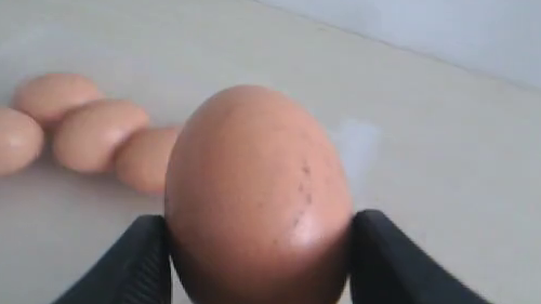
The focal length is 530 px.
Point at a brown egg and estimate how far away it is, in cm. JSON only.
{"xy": [259, 201], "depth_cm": 9.8}
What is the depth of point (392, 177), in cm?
35.6
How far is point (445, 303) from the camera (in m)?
0.08
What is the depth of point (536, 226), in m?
0.33
